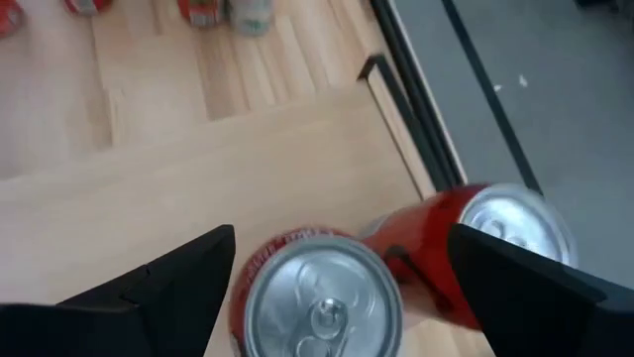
Q1. Which piece, left or right, would the red Coca-Cola can seen at (x=502, y=209) land in if the picture were sliced top to bottom at a point between the red Coca-Cola can seen at (x=502, y=209) and the silver cola can seen at (x=250, y=16)?
A1. Right.

Q2. Would shoving the red Coca-Cola can seen at (x=502, y=209) leftward bring it closer to the middle of the picture?
A2. Yes.

Q3. Suppose the image is mirrored top-to-bottom; is the silver-and-red can seen at (x=315, y=306) then positioned higher in it than the silver cola can seen at (x=250, y=16)?
A3. Yes.

Q4. Moving straight from the camera at a steady speed, which of the silver cola can seen at (x=250, y=16) or the red Coca-Cola can seen at (x=502, y=209) would be reached sooner?
A4. The red Coca-Cola can.

Q5. If the silver-and-red can seen at (x=315, y=306) and the silver cola can seen at (x=250, y=16) were towed in a line straight toward the camera, would the silver-and-red can seen at (x=315, y=306) be in front?
A5. Yes.

